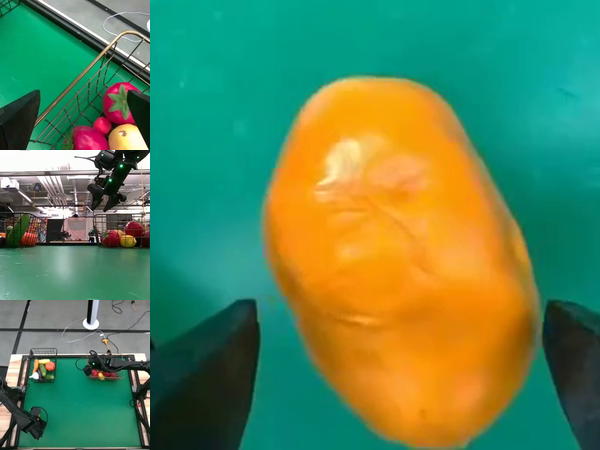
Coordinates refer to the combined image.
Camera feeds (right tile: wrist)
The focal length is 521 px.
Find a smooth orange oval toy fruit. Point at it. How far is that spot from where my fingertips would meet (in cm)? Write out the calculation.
Where the fingertips would meet: at (404, 321), depth ≈ 11.0 cm
Smooth orange oval toy fruit: at (397, 258), depth ≈ 11.0 cm
Ahead = object depth - fingertip depth = 11.0 - 11.0 = 0.0 cm
Right of the fingertips ≈ -0.1 cm
Down from the fingertips ≈ -1.3 cm
Distance = √(ahead² + right² + down²) = √(0.0² + (-0.1)² + (-1.3)²) = 1.3 cm
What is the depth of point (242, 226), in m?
0.184
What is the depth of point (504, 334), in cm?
11.3
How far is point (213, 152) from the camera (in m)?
0.179
